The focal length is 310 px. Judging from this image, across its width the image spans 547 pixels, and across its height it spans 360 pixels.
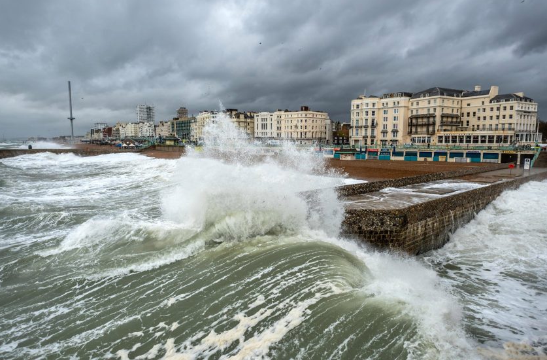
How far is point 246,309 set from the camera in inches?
193

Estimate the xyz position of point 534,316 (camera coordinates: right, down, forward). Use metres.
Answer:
(4.91, 2.57, 5.80)

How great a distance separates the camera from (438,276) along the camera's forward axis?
7.70 meters

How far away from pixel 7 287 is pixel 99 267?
1525 mm

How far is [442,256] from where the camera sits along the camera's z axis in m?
9.45

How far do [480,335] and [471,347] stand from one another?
42.6 inches

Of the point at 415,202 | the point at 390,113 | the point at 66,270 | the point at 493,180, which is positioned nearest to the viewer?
the point at 66,270

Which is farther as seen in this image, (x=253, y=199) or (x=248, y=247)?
(x=253, y=199)

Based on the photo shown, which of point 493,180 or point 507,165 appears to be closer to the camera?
point 493,180

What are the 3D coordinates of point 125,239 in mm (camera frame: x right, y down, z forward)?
(-3931, 1589, 8351)

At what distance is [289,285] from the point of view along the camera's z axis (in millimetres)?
5525

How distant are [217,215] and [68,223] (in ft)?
17.9

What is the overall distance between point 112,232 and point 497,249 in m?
11.6

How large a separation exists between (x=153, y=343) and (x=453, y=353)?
3.97 metres

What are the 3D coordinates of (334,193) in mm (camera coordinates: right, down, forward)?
(2039, 451, 10407)

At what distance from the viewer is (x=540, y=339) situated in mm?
4973

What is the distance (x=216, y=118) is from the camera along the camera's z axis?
16.8 meters

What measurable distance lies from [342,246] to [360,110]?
213ft

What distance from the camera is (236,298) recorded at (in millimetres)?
5235

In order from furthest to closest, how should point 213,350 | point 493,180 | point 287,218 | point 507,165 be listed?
point 507,165
point 493,180
point 287,218
point 213,350

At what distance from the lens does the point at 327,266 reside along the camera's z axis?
617 cm

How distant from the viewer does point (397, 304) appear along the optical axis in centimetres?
502

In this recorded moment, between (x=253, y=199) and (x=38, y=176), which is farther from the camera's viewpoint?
(x=38, y=176)
